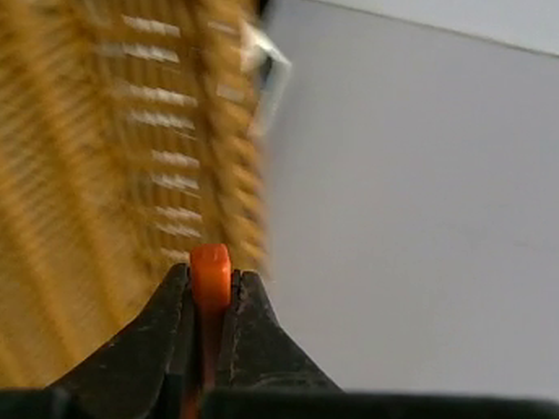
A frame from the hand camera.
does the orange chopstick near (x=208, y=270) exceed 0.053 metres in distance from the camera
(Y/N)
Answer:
Y
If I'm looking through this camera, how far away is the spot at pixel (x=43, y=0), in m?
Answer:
0.18
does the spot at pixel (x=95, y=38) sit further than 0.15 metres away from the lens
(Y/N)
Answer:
Y
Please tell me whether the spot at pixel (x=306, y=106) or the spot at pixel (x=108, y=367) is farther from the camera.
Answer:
spot at pixel (x=306, y=106)
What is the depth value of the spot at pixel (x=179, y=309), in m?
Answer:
0.11
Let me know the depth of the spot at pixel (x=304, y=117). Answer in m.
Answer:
0.38
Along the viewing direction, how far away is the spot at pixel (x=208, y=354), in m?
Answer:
0.10
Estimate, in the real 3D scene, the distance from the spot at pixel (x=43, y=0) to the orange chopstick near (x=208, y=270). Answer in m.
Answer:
0.11
